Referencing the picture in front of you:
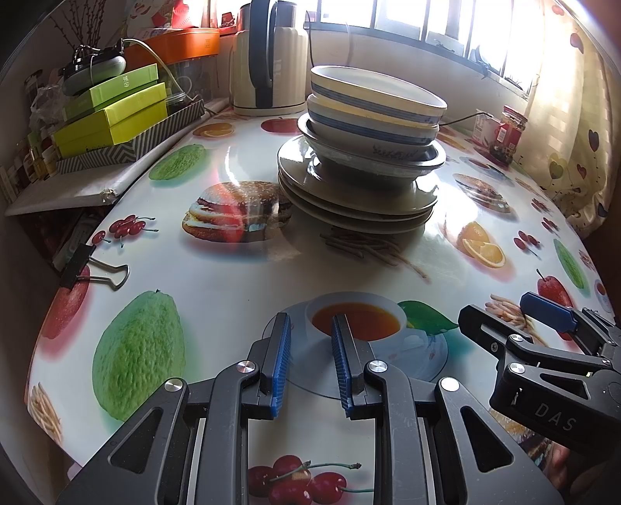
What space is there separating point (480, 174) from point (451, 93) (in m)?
0.39

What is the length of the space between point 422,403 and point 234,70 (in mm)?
516

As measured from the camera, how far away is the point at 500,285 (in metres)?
0.16

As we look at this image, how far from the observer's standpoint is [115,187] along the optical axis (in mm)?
233

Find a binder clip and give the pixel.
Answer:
(93, 268)

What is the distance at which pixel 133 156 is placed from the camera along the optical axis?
26.3 centimetres

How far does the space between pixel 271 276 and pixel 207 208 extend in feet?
0.32

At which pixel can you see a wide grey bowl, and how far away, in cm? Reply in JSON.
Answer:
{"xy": [373, 159], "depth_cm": 13.6}

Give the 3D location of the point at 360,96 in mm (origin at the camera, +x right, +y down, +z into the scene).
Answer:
(32, -101, 119)

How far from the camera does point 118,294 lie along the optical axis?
0.13 meters

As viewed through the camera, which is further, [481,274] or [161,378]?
[481,274]

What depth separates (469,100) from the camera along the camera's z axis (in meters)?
0.46

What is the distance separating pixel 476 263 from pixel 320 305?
142mm

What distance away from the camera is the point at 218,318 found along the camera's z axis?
0.13 metres

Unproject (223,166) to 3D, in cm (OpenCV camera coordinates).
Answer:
(-9.6, -10.6, 24.2)

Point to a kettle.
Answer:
(268, 58)

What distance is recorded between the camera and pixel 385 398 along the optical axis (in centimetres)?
6.2

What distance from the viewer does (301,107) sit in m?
0.40

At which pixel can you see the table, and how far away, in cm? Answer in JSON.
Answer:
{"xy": [233, 284], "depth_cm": 14.8}

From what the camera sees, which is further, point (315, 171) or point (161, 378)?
point (315, 171)

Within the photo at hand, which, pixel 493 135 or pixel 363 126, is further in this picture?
pixel 493 135
